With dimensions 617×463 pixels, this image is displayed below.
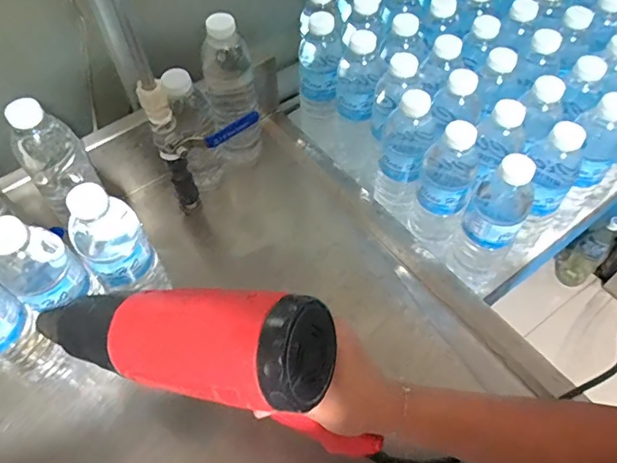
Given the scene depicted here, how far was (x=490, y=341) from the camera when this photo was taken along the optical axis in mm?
553

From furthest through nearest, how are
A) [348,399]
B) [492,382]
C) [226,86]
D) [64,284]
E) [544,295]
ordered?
[544,295] > [226,86] > [492,382] > [64,284] > [348,399]

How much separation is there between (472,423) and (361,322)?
0.569ft

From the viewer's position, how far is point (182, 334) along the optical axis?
0.33 metres

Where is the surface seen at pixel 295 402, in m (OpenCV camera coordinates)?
(-0.008, 0.100, 0.291)

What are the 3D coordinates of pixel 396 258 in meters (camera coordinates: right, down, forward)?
(0.108, 0.033, 0.615)

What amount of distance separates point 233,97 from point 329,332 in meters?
0.38

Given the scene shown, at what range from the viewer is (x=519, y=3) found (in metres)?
0.60

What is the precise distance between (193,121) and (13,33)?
0.22m

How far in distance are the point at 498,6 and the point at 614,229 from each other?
91.7 centimetres

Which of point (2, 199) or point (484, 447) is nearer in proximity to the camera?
point (484, 447)

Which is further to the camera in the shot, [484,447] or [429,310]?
[429,310]

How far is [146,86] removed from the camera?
0.49 m

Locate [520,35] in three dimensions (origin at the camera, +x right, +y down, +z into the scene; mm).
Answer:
(280, -258, 659)

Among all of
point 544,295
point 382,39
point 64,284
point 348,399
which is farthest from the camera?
point 544,295

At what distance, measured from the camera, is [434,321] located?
1.840ft

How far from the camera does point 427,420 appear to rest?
383 mm

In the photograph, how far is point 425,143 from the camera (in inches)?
24.23

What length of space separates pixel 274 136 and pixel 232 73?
17.6cm

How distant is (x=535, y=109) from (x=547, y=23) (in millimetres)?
184

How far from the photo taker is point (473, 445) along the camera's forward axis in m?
0.38

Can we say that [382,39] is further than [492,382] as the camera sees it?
Yes

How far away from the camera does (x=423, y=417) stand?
1.255 feet
